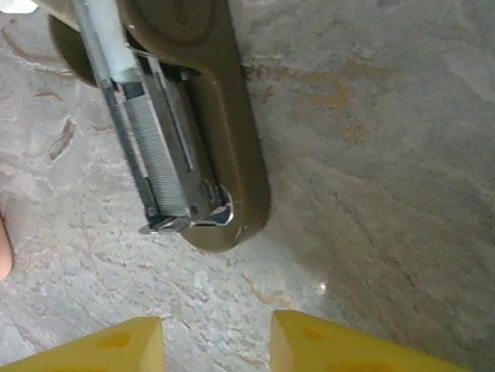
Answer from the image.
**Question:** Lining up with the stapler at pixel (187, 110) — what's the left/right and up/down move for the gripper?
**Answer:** To face the stapler at pixel (187, 110) head-on, the hand should translate 0.6 centimeters to the left and 4.1 centimeters up.

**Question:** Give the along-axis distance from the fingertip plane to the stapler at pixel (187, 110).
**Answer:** Along where the gripper points, the separation between its tips and the stapler at pixel (187, 110) is 1.8 centimeters.

